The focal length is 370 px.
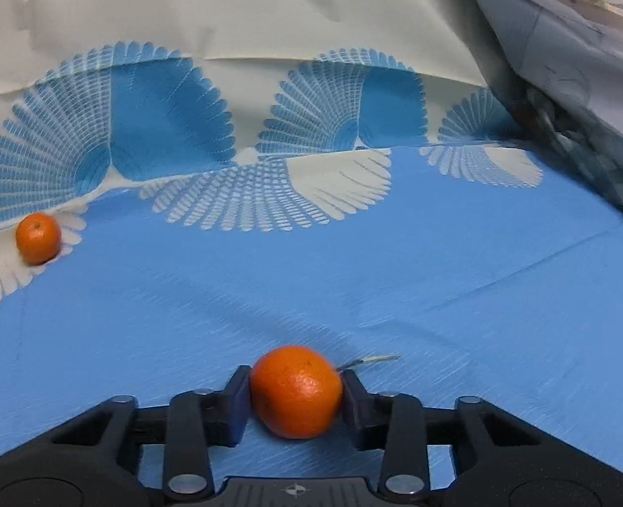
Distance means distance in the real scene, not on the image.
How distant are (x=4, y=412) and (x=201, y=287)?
137mm

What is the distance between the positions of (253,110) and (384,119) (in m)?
0.188

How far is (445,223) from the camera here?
29.6cm

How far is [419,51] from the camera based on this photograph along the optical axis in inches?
17.47

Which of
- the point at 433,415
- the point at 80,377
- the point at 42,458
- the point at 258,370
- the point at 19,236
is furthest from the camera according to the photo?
the point at 19,236

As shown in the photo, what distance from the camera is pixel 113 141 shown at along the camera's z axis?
1.019ft

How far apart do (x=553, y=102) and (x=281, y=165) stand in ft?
1.669

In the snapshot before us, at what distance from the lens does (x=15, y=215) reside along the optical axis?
27.5 cm

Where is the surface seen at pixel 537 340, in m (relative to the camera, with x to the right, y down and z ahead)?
(0.134, 0.048, 0.183)

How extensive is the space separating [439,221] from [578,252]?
144mm

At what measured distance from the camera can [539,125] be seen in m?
0.545

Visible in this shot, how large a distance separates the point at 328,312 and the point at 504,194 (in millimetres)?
284

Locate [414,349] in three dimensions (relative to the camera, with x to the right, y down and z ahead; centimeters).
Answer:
(5.3, 4.8, 17.8)

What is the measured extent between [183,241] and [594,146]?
60.8 cm

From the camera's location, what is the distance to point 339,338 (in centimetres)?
18.4

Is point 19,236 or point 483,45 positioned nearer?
point 19,236

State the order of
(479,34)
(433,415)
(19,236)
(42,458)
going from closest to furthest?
(42,458) < (433,415) < (19,236) < (479,34)

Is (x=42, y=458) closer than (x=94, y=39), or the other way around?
(x=42, y=458)

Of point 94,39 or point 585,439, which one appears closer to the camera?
point 585,439

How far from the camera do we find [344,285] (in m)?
0.222

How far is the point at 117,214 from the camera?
0.282 m

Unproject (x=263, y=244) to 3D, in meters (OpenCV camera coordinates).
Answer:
(-0.033, -0.007, 0.256)

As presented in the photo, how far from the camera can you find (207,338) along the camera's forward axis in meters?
0.180
